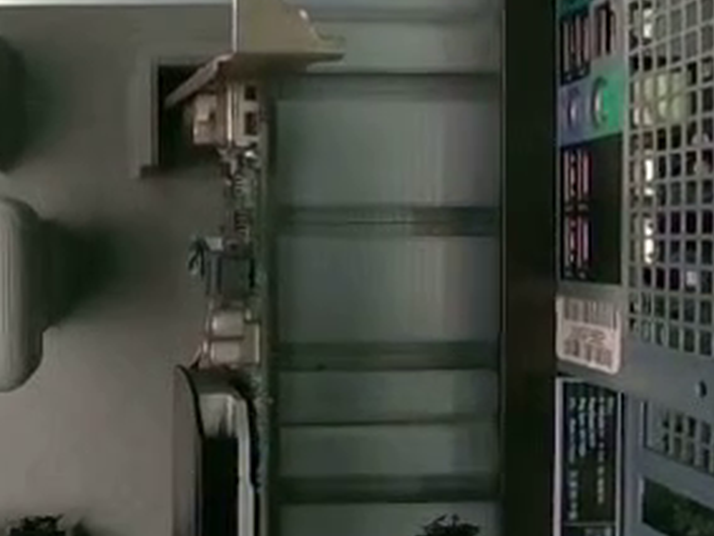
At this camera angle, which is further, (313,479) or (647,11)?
(313,479)

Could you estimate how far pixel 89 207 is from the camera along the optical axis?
0.903 ft

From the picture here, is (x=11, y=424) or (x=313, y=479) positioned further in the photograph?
(x=313, y=479)

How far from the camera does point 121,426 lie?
0.28 metres

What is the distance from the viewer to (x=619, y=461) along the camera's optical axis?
11.59 inches

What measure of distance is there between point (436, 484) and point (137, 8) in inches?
6.47

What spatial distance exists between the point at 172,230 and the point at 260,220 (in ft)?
0.26

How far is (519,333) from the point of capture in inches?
11.36

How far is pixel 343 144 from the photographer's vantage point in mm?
293

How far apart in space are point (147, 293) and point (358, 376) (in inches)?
2.64

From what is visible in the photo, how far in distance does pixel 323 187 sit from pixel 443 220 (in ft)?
0.12

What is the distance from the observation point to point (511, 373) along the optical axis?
0.29 metres

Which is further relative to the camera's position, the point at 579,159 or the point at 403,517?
the point at 403,517

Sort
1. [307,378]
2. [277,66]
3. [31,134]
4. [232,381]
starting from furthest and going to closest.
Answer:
[307,378] > [31,134] > [232,381] > [277,66]

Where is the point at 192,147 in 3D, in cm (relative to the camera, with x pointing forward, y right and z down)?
(25.0, -4.2, -3.1)

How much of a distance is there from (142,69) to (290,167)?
0.208 ft

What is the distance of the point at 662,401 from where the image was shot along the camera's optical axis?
0.769 feet

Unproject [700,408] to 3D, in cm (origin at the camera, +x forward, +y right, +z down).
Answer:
(22.0, 7.0, 2.9)

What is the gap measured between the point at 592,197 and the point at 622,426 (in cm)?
7.0

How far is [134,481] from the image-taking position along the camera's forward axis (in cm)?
28.0

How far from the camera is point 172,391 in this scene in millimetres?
281

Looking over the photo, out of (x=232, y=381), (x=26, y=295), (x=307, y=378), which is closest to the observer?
(x=26, y=295)

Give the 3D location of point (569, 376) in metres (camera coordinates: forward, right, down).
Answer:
(0.288, 0.057, 0.030)
